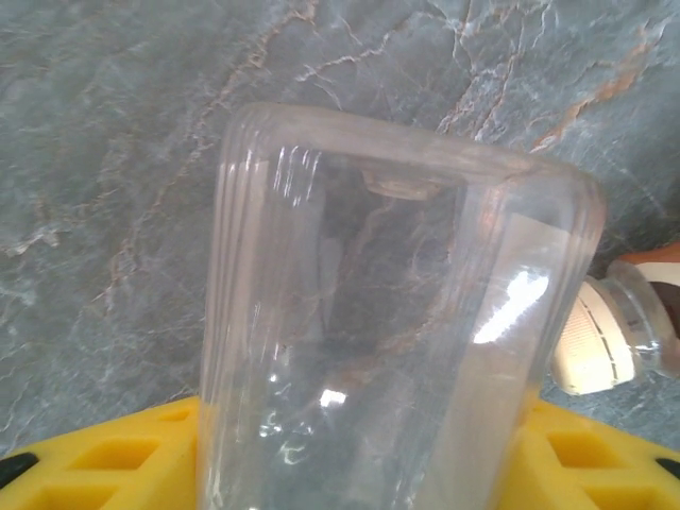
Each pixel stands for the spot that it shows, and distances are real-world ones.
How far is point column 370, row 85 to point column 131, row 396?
around 14.5 cm
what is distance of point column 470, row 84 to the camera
around 14.0 cm
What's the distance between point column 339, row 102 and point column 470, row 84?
around 4.5 cm
